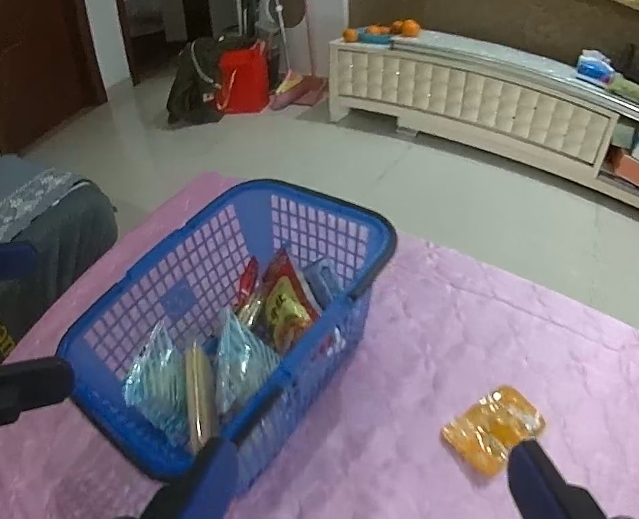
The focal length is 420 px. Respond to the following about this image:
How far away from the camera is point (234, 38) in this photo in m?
1.805

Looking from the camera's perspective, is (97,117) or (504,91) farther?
(97,117)

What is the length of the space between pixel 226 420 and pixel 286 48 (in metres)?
2.119

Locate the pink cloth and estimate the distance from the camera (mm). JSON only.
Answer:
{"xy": [607, 347], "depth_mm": 373}

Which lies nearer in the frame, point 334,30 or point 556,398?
point 556,398

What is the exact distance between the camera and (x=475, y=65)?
4.276 feet

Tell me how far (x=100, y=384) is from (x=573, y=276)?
46.95 inches

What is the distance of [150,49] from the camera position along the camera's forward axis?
11.096ft

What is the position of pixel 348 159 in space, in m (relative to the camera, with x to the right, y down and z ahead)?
(0.103, -0.382, 1.539)

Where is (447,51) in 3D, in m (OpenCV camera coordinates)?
(0.432, -0.781, 1.333)

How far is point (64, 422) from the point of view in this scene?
358 mm

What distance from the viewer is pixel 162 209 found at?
618 mm

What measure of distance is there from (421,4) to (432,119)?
0.599 metres

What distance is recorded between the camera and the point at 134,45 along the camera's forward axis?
3396mm

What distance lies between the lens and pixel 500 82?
1.294 meters

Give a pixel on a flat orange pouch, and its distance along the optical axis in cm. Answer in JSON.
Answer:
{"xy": [492, 428], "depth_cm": 32.0}

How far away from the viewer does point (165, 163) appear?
1.681 meters

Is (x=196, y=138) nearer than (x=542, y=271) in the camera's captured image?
No

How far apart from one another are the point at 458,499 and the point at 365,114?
1778mm
